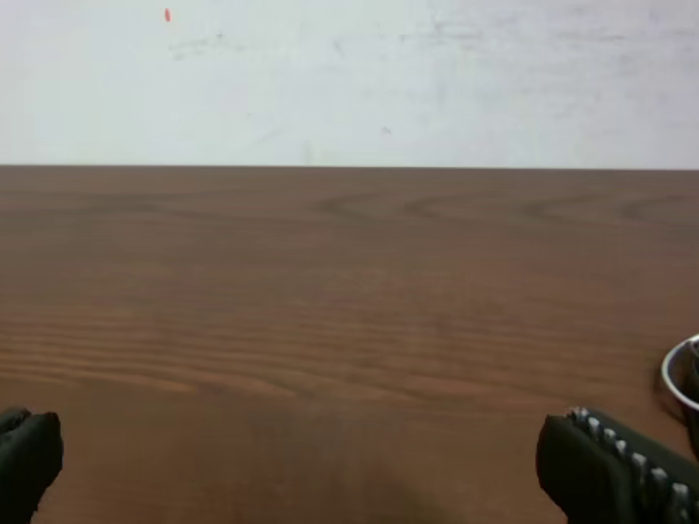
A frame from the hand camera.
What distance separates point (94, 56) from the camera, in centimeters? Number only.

54.9

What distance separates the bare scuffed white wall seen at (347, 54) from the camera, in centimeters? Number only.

55.1

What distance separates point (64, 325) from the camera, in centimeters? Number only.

36.9

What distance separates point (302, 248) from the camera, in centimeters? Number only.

46.6

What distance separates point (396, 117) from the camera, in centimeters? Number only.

58.6

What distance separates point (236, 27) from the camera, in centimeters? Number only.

53.6

